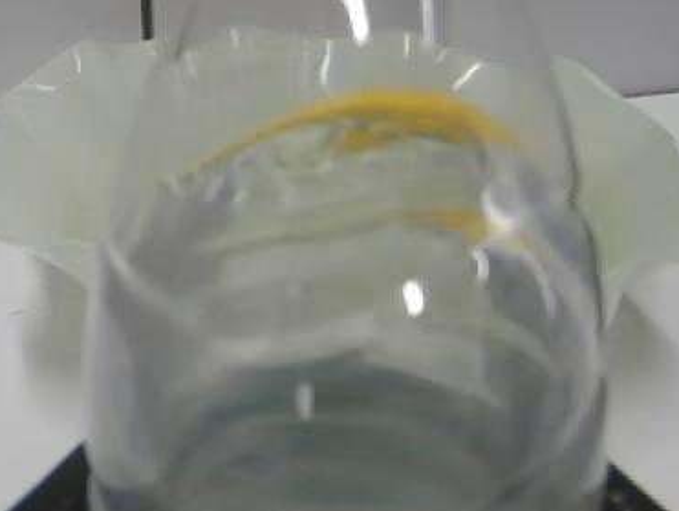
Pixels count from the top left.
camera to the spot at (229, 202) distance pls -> 29.2 cm
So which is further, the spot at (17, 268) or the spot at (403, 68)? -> the spot at (403, 68)
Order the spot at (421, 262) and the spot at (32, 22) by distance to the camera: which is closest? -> the spot at (421, 262)
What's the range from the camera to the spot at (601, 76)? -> 44.6 cm
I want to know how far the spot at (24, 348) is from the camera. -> 25.8 cm
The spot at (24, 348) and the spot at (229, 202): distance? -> 7.8 cm
